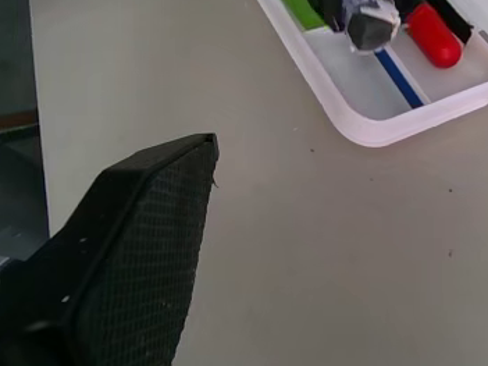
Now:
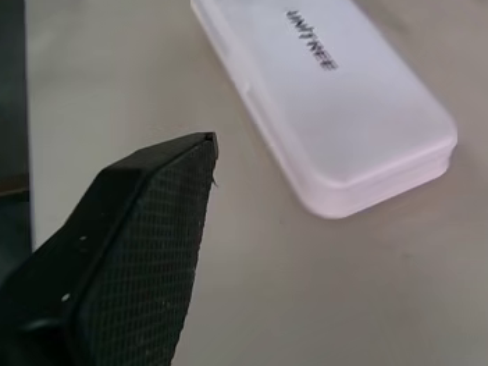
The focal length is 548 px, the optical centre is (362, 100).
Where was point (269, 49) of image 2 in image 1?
out of view
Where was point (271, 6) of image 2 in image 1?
out of view
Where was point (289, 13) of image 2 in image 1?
out of view
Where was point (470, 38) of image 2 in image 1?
out of view
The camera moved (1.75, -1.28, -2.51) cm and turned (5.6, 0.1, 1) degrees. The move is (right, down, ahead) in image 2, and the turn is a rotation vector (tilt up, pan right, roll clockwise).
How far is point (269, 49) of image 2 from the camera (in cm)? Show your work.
Same point in image 1: out of view, so can't triangulate
Depth by eye ~ 30.0 cm
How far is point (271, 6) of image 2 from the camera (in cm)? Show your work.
Same point in image 1: out of view, so can't triangulate
Depth by eye ~ 32.4 cm
